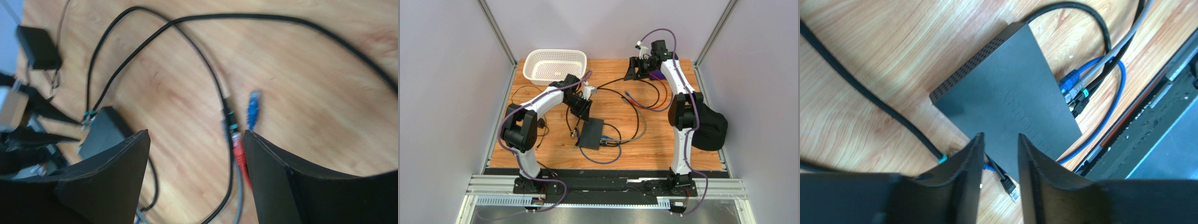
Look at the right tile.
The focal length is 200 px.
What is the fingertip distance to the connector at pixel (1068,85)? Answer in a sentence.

From the end effector fingertips to the connector at pixel (1068,85) it is 11.4 centimetres.

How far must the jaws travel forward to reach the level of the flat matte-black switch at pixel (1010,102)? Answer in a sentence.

The axial distance from the jaws to the flat matte-black switch at pixel (1010,102) is 4.6 centimetres.

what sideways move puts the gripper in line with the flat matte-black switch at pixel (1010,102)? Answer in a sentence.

In the left-right direction, the flat matte-black switch at pixel (1010,102) is displaced from the claw by 0.8 centimetres right.

